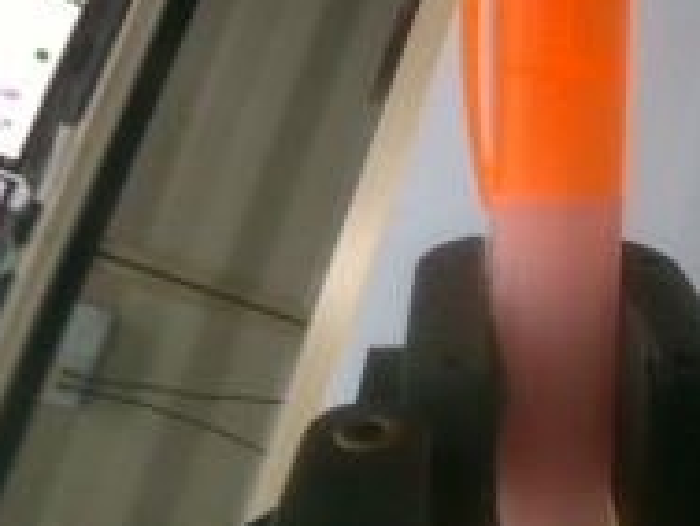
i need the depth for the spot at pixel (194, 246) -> Close to 1.56 meters.
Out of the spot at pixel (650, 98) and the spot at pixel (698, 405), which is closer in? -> That would be the spot at pixel (698, 405).
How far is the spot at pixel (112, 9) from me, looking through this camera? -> The depth is 1.75 meters.
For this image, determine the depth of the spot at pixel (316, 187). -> The camera is 1.66 meters from the spot at pixel (316, 187).
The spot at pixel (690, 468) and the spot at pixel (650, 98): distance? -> Roughly 0.27 meters in a straight line.
